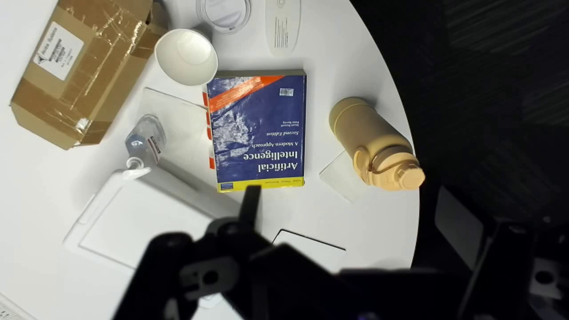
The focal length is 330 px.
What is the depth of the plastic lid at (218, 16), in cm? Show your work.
Physical size ≈ 8.5 cm
Edge pixels: (199, 16), (249, 16)
Size in the image = 249 - 199 = 50 px
Distance = focal length * physical size / size in the image = 330 * 8.5 / 50 = 56.1 cm
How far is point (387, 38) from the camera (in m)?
1.374
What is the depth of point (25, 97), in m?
0.544
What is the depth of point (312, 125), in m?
0.695
